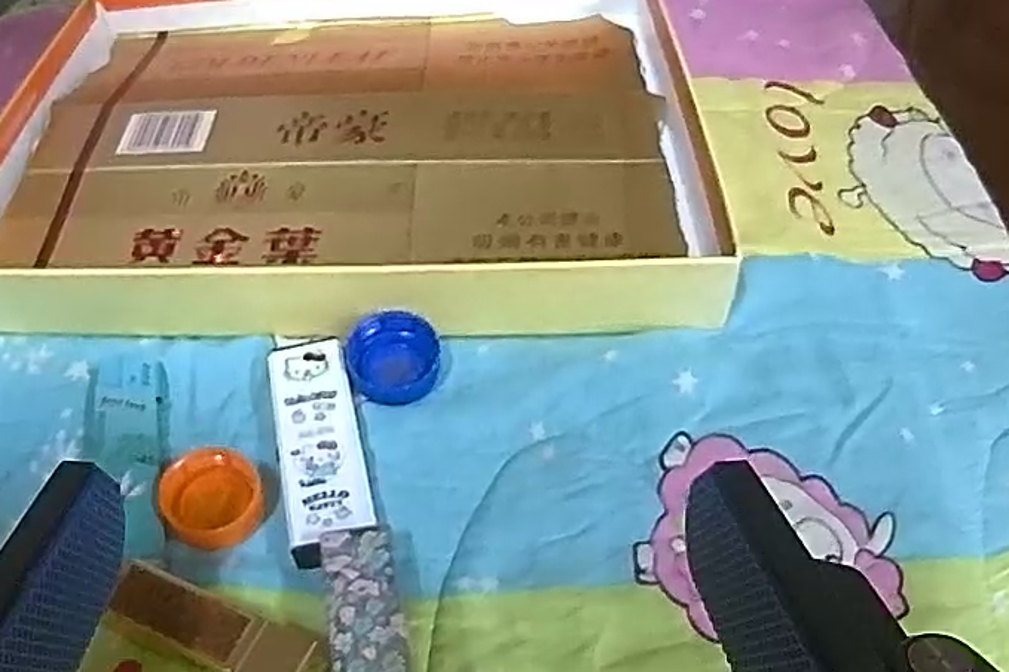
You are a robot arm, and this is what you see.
Dragging the shallow tray at [311, 307] to the right in the image: toward the centre or away from the centre?
=> Toward the centre.
Suppose another picture is butted against this photo's right edge. Is the shallow tray at [311, 307] nearer that shared border than the opposite edge?
=> No.
